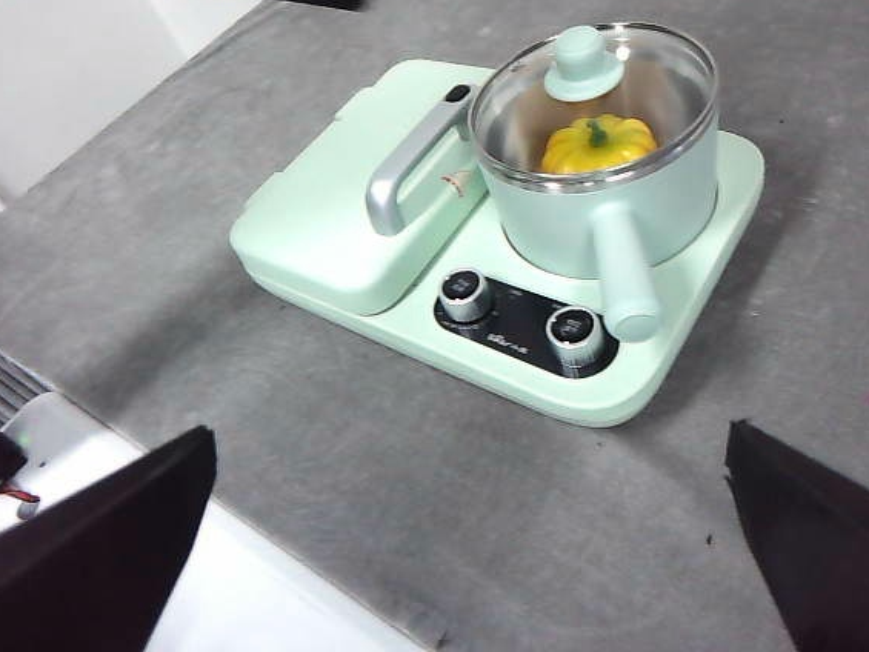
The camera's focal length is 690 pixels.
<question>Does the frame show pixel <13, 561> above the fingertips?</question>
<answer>No.</answer>
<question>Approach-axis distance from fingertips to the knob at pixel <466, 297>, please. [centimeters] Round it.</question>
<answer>32 centimeters.</answer>
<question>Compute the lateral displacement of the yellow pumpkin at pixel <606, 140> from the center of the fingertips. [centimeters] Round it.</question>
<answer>9 centimeters right.</answer>
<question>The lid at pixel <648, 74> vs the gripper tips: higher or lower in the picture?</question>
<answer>Higher.</answer>
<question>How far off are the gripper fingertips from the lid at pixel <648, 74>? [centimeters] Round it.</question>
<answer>40 centimeters.</answer>
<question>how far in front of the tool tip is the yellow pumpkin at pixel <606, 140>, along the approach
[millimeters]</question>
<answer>367 millimeters.</answer>
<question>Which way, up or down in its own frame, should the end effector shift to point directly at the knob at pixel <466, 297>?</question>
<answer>Down.</answer>
